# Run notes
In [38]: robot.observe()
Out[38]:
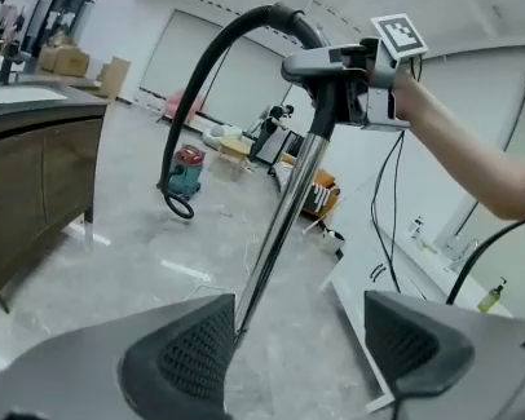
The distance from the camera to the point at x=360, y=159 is 7.5 feet.
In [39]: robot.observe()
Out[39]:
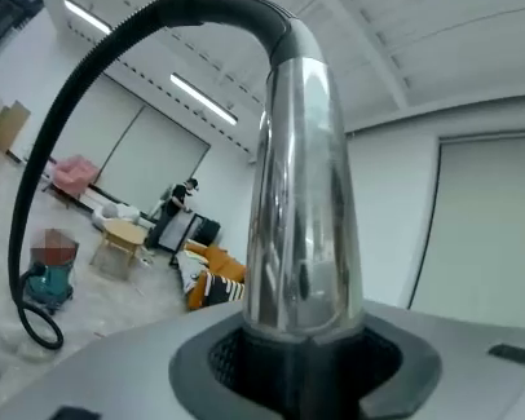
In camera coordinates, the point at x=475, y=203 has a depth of 2.9 feet.
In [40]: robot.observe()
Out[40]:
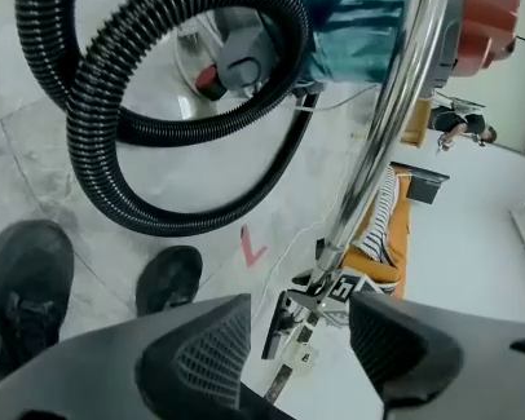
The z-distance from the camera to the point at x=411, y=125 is 2.9 feet.
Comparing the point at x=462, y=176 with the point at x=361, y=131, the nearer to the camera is the point at x=361, y=131.
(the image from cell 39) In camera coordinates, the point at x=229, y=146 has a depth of 14.1 feet.
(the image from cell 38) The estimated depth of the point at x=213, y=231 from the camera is 5.4 feet.
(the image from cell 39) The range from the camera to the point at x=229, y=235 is 11.8 feet.
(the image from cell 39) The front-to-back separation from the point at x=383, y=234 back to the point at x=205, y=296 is 2.0 feet.
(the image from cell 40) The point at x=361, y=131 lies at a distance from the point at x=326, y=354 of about 6.0 feet.
